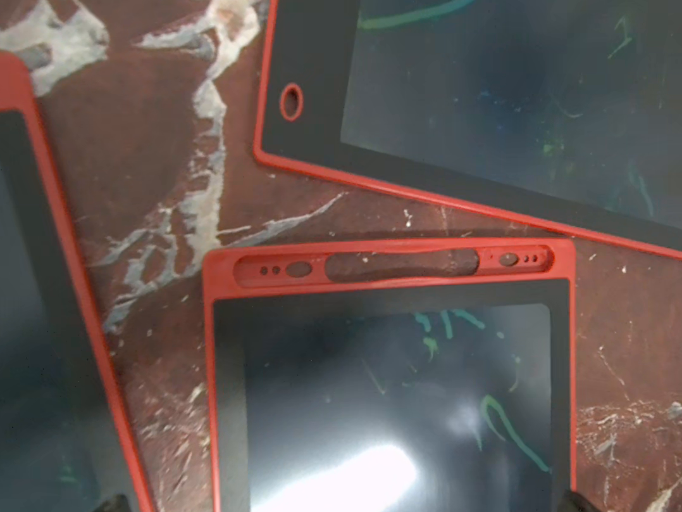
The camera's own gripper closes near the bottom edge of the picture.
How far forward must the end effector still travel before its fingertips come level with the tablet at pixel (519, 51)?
4.7 inches.
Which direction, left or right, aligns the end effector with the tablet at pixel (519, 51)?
Right.
